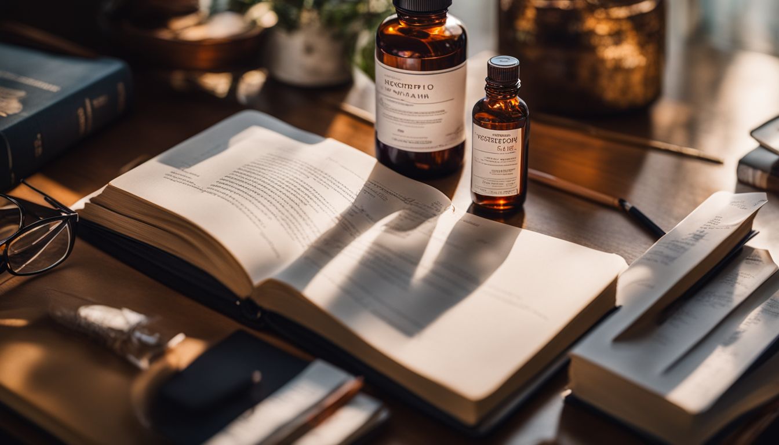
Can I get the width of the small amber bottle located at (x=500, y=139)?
0.031 m
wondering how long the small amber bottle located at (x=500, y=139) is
0.087 m
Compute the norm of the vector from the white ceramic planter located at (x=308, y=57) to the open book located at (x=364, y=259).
0.297 m
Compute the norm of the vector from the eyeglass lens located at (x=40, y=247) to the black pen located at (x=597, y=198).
0.327 m
